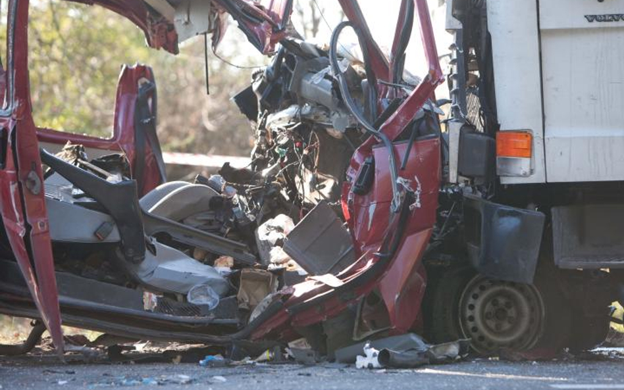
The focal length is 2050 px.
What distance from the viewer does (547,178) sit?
11164 mm

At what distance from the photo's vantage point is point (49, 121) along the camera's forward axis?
35.0 metres

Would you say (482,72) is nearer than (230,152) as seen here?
Yes

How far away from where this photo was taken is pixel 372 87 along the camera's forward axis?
1282cm

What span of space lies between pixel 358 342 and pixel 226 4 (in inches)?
93.7

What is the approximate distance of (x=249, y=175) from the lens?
51.6 feet

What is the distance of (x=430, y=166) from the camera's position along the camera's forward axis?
1151cm

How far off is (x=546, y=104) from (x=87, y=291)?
2770mm

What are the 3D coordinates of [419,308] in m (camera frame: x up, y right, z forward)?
(-0.66, 0.62, 11.90)

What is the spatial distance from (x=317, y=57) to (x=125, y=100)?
2.85 meters

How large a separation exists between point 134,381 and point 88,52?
31.3 m

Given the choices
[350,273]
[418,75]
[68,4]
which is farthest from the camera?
[68,4]

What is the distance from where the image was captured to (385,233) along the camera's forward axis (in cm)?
1157

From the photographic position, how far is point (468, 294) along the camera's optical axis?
12.1m

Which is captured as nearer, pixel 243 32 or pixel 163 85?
pixel 243 32

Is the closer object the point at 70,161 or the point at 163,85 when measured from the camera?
the point at 70,161

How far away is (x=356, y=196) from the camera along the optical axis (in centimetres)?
1207

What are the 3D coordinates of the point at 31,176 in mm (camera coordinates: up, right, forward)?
(95, -1447, 10562)

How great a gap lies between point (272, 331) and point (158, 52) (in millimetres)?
33162

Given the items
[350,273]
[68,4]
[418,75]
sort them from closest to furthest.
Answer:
[350,273] < [418,75] < [68,4]

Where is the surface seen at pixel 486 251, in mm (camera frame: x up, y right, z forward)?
(-316, 975, 11437)

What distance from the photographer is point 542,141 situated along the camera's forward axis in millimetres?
11172

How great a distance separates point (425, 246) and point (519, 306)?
0.87 metres
